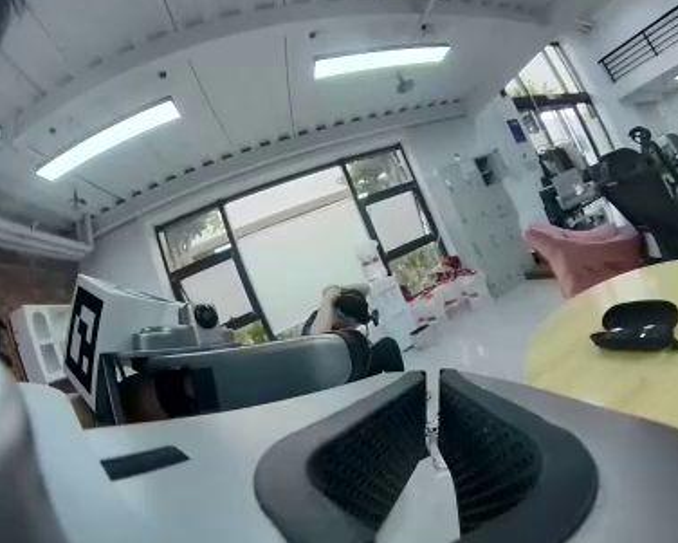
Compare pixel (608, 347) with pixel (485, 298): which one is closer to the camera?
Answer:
Pixel (608, 347).
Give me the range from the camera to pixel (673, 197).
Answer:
~1.9 ft.
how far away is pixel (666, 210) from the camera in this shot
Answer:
~2.1 ft.
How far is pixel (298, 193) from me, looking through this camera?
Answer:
~11.8 ft.
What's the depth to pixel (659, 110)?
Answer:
~10.6 ft.
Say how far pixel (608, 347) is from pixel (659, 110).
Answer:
~30.8 ft.
